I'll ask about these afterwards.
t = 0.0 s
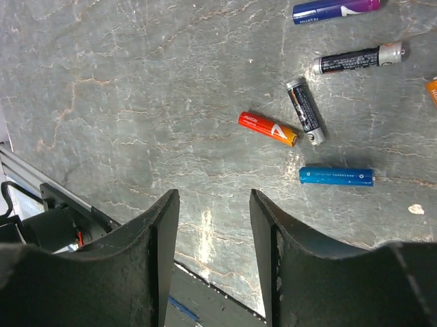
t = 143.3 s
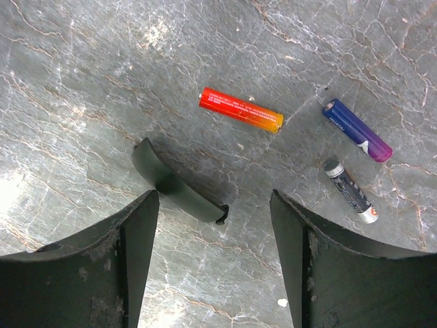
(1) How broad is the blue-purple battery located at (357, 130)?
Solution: approx. 1 centimetre
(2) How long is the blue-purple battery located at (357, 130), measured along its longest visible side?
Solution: approx. 4 centimetres
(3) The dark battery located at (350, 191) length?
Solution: approx. 4 centimetres
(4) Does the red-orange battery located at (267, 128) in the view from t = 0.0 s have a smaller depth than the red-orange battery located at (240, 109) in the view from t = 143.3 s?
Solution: no
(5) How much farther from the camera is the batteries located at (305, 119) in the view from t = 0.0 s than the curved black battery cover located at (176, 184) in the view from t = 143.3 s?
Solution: 2 centimetres
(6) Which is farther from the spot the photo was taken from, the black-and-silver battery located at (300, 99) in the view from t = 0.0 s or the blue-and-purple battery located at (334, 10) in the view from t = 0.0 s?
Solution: the black-and-silver battery
